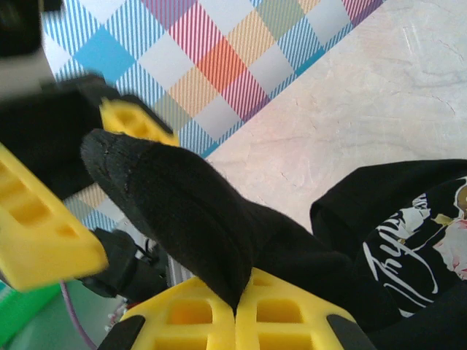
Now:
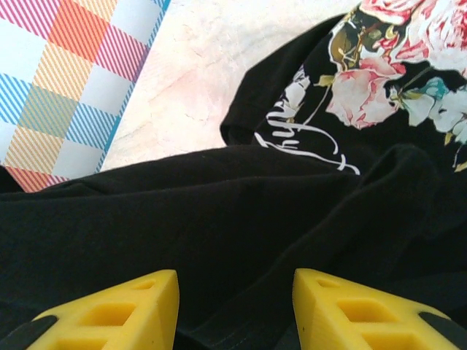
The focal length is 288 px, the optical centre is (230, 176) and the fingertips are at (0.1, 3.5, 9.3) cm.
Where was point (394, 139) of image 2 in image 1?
out of view
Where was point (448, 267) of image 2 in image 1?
out of view
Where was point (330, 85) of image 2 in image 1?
[445, 226]
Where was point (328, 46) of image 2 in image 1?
[457, 190]
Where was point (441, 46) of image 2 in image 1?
out of view
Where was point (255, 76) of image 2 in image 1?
[365, 174]
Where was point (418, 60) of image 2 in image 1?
out of view
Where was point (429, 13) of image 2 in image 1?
out of view
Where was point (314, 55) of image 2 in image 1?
[437, 189]
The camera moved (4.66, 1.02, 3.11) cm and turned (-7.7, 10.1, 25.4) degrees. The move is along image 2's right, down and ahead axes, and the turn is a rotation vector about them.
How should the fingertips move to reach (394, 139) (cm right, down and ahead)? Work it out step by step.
In image 1: out of view, so can't triangulate
Depth ≈ 20.2 cm
Right of the camera ≈ 11.7 cm
Down from the camera ≈ -2.6 cm
From the fingertips = (right, down, depth) - fingertips = (11.7, -2.6, 20.2) - (0.1, 3.5, 9.3) = (11.6, -6.1, 10.9) cm
Between the fingers? no
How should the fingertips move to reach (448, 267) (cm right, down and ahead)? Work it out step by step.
In image 1: out of view, so can't triangulate
Depth ≈ 16.6 cm
Right of the camera ≈ 12.8 cm
Down from the camera ≈ 5.3 cm
From the fingertips = (right, down, depth) - fingertips = (12.8, 5.3, 16.6) - (0.1, 3.5, 9.3) = (12.7, 1.8, 7.3) cm
Between the fingers? no
